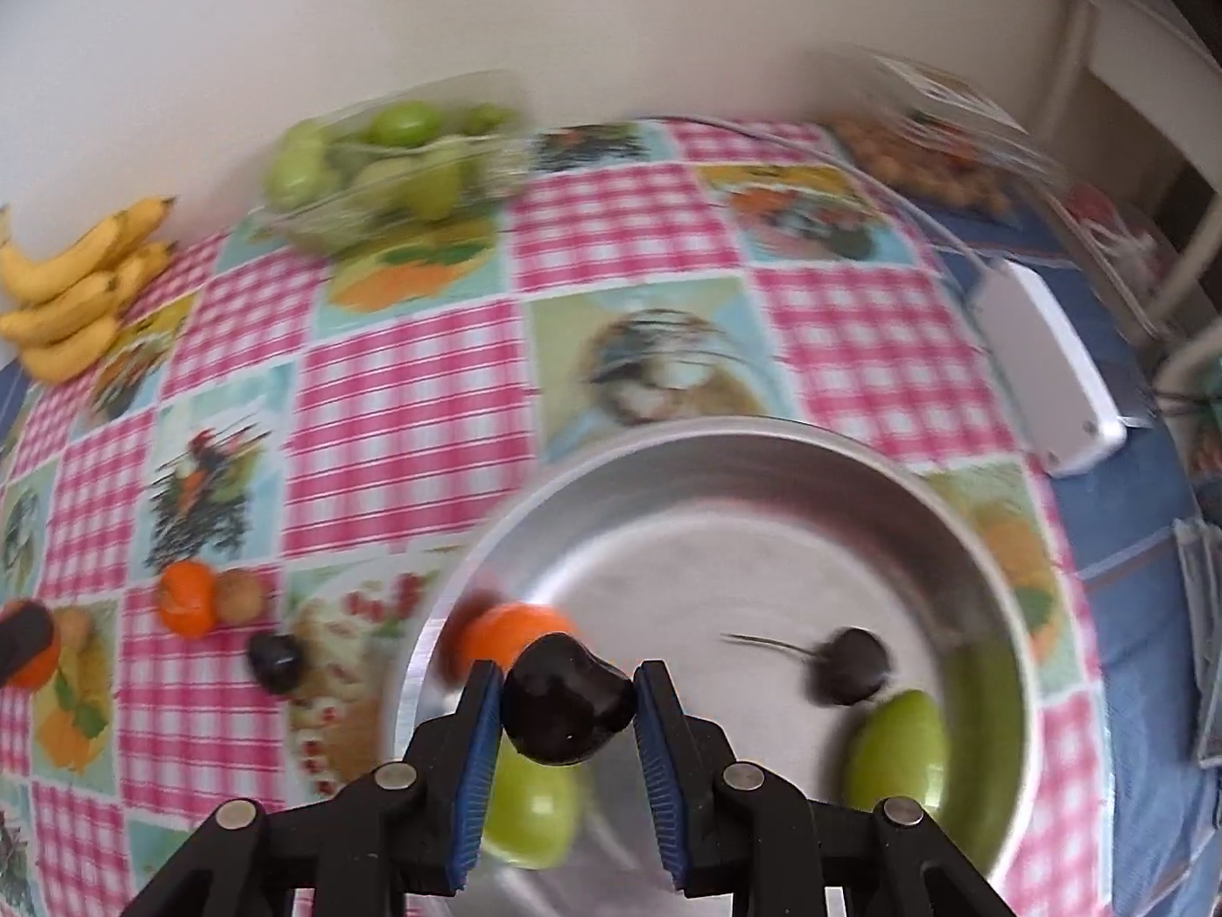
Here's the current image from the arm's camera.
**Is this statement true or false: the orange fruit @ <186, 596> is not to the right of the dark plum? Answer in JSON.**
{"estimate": "true"}

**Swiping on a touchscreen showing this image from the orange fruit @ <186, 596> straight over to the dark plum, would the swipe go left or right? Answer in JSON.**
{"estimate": "right"}

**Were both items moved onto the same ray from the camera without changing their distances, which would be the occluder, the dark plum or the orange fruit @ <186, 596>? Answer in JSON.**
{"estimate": "the dark plum"}

